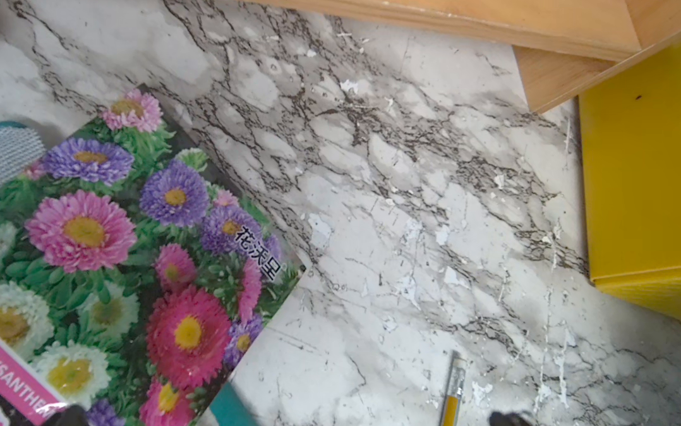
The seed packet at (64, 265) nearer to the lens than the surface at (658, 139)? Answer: Yes.
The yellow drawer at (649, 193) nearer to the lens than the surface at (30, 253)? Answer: No.
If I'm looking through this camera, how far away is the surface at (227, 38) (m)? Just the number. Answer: 0.225
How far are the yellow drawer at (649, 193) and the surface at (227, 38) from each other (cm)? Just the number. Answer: 26.9
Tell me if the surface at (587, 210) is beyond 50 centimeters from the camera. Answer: No.
